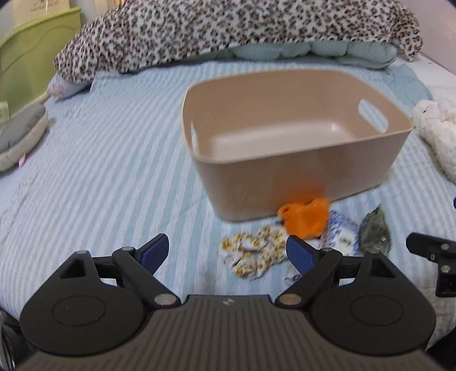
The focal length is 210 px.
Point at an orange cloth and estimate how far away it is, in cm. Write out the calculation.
Location: (304, 221)
Edge pixels: (303, 203), (309, 239)
Apparent size = sqrt((309 - 303)^2 + (239 - 203)^2) = 36 px
True size ≈ 4.0 cm
Depth = focal length * true size / apparent size = 210 * 4.0 / 36 = 23.3 cm
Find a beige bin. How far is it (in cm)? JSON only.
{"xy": [270, 139], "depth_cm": 36.9}
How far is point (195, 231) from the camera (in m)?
0.261
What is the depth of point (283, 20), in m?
0.517
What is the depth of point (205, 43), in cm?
60.4
